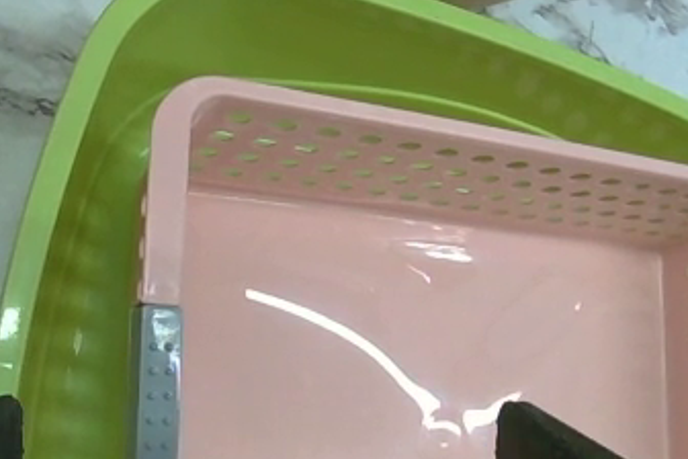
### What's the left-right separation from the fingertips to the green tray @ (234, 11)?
For the green tray: 0.012m left.

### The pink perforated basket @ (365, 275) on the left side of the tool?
nope

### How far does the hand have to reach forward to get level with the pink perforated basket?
That'd be 0.147m.

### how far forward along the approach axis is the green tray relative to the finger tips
Still 0.152m.

